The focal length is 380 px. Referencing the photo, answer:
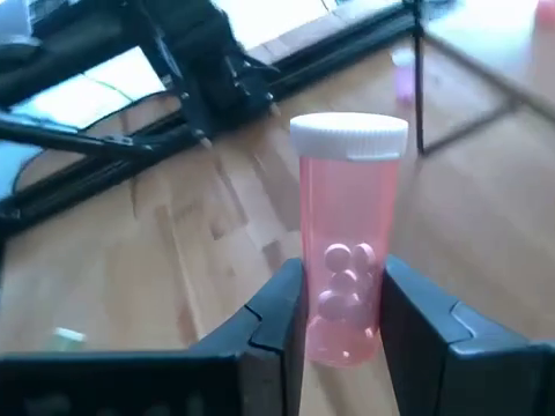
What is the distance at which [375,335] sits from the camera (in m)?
0.096

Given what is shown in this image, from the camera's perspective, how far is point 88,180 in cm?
54.3

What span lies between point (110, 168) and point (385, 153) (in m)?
0.529

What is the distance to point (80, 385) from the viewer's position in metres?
0.036

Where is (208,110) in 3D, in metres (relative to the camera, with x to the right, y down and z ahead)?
(-0.094, -0.136, 0.528)

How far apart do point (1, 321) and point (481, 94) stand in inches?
24.41

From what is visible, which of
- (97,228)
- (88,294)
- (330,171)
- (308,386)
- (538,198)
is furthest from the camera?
(97,228)

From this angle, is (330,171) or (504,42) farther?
(504,42)

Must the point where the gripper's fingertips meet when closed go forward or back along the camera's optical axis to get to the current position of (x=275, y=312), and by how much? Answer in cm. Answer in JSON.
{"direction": "back", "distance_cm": 3.7}

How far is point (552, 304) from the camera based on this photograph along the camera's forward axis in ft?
0.902

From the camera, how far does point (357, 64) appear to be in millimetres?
541

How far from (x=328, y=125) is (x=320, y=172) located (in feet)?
0.036

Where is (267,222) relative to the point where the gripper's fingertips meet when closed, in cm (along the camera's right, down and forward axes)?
(-2.9, -0.3, 30.8)

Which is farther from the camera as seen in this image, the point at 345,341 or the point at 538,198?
the point at 538,198

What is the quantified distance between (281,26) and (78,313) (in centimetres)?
56.4

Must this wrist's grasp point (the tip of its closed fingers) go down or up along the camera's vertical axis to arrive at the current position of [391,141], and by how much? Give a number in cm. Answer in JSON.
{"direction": "up", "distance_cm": 3.3}

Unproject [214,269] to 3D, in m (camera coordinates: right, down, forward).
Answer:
(-0.065, 0.065, 0.399)

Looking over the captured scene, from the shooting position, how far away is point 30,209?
1.773 ft

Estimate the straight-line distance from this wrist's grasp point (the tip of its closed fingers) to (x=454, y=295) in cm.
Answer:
24.2

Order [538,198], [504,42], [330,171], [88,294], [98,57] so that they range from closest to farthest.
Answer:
1. [330,171]
2. [504,42]
3. [538,198]
4. [88,294]
5. [98,57]

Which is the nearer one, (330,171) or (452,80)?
(330,171)

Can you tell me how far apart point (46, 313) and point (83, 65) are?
530 millimetres

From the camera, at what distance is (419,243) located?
0.342 m

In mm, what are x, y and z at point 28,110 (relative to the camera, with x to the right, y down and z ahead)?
(-491, -193, 775)

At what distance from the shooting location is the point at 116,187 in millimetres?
538

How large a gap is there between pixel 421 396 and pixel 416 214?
313mm

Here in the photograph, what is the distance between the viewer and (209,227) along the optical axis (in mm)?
437
